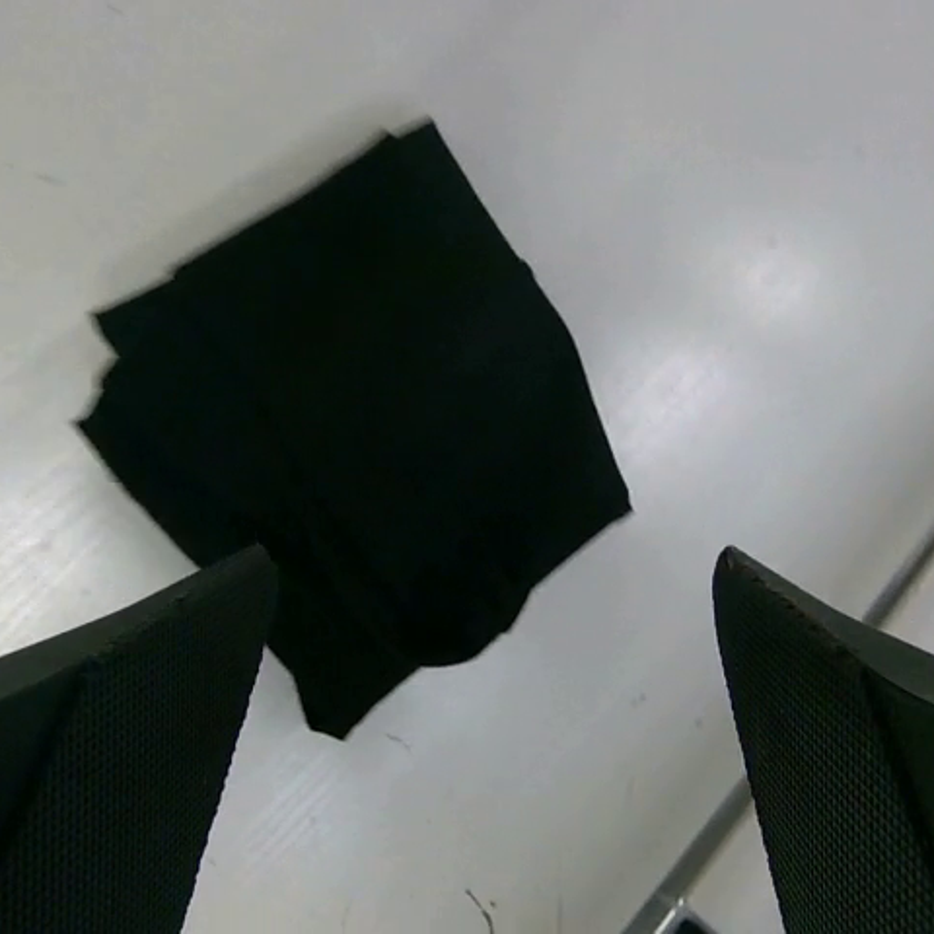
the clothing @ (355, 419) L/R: left
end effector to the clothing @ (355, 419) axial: 12 cm
